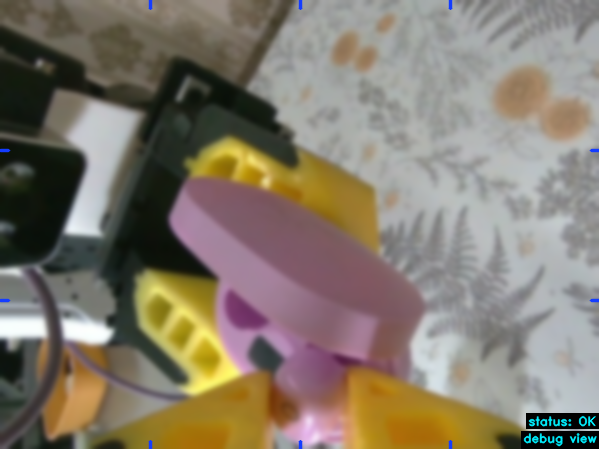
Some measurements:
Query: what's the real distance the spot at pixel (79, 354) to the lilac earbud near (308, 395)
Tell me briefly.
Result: About 0.412 metres.
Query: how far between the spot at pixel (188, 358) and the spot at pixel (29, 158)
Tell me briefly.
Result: Estimated: 0.073 metres.
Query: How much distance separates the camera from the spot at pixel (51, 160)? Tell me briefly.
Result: Close to 0.121 metres.
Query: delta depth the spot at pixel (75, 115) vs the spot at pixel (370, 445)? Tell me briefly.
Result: I'd say 0.083 metres.
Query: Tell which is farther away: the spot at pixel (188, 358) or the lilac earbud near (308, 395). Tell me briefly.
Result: Looks like the spot at pixel (188, 358).
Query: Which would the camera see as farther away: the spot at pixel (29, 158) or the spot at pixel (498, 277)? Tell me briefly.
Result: The more distant is the spot at pixel (498, 277).
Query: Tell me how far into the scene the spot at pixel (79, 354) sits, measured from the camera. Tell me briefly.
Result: Around 0.415 metres.
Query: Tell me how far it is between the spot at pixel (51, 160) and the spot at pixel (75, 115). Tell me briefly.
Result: It comes to 0.031 metres.
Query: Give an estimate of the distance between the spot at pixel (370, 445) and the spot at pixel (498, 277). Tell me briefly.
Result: They're about 0.272 metres apart.
